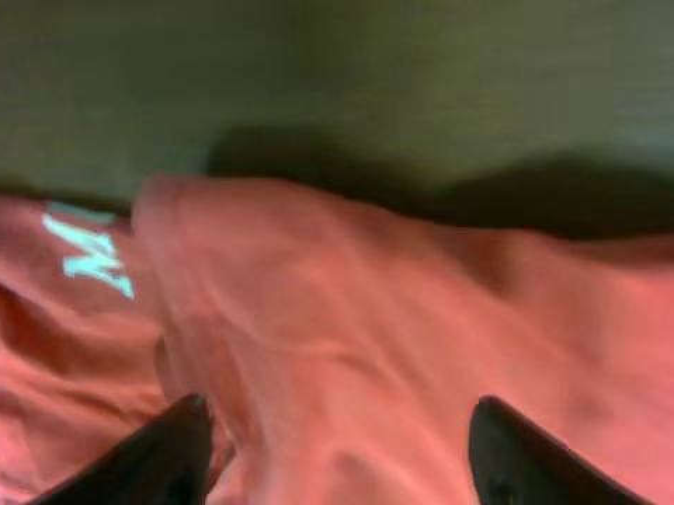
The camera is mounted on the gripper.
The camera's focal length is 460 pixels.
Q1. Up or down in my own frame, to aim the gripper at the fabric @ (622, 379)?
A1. Down

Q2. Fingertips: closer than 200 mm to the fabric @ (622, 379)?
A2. Yes

